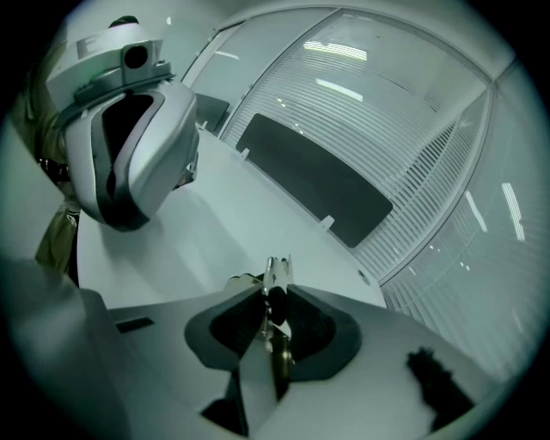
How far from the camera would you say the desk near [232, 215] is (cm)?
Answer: 28.0
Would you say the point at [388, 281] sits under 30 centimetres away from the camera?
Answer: no
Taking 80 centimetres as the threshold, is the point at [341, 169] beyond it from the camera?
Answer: no
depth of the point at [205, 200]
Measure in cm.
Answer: 26.7
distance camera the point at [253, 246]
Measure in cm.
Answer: 24.6
